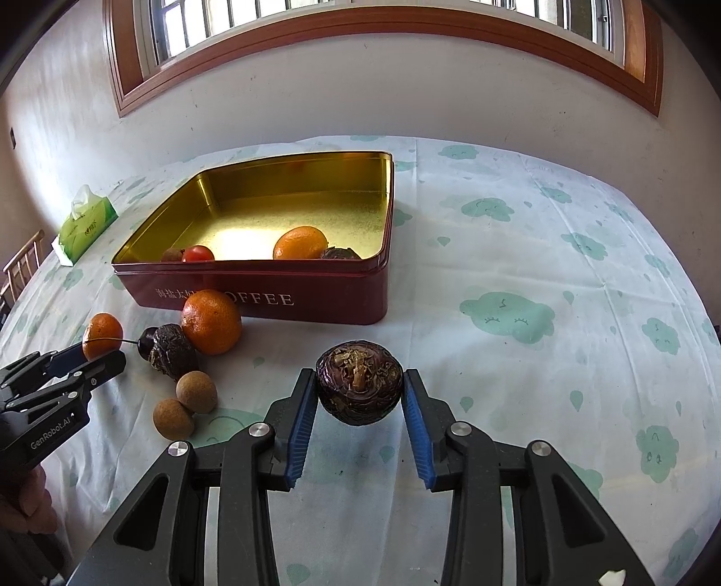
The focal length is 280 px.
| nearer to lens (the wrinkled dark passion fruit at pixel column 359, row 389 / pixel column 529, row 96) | The wrinkled dark passion fruit at pixel column 359, row 389 |
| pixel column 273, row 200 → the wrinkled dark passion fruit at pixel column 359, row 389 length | 261mm |
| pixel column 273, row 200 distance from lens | 292mm |
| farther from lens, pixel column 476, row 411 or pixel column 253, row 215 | Pixel column 253, row 215 |
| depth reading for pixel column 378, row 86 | 438mm |
